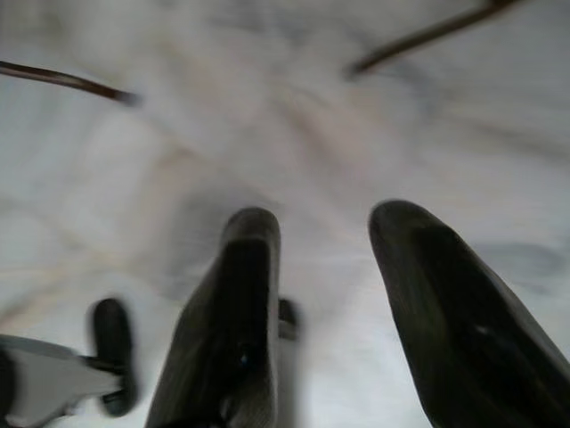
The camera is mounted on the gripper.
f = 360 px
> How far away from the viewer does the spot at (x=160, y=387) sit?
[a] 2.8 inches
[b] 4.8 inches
a
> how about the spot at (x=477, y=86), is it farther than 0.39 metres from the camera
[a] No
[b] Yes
b
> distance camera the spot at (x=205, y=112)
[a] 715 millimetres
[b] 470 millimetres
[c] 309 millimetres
a
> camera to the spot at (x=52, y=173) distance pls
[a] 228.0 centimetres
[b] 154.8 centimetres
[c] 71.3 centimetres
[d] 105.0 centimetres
c
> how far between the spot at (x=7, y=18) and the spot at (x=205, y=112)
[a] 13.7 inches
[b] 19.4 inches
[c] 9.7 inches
b
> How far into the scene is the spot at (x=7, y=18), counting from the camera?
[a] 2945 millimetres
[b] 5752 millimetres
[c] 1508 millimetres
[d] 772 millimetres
d
